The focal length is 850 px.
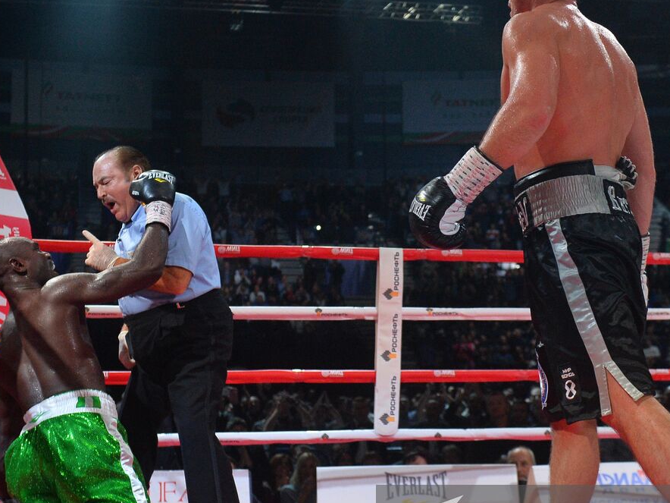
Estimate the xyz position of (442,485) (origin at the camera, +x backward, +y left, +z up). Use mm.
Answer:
(-3307, -421, -918)

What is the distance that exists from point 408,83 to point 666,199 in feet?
16.0

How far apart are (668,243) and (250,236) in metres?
6.69

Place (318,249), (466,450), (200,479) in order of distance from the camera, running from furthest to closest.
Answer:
(466,450)
(318,249)
(200,479)

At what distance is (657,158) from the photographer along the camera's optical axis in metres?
15.1

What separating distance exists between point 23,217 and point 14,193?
10 cm

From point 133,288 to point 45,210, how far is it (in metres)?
11.8

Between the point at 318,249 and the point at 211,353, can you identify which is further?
the point at 318,249

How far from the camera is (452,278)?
1156cm

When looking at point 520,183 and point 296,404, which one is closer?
point 520,183

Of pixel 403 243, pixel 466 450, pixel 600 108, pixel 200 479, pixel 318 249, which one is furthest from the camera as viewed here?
pixel 403 243

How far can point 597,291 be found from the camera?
1.68 metres

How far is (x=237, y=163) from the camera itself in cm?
1551

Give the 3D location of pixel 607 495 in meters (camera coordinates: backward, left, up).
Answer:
(-3.40, -1.10, -0.98)

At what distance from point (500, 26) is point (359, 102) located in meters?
2.84

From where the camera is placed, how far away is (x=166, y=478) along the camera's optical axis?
3.23 metres

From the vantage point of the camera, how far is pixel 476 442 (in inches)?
220

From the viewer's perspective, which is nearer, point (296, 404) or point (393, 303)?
point (393, 303)

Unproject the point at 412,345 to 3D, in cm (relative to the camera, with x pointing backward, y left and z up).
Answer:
(-1027, -94, -114)

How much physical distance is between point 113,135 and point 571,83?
1365 centimetres

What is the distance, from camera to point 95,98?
14.4 meters

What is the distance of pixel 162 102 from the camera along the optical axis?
15.1m

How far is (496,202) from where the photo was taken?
562 inches
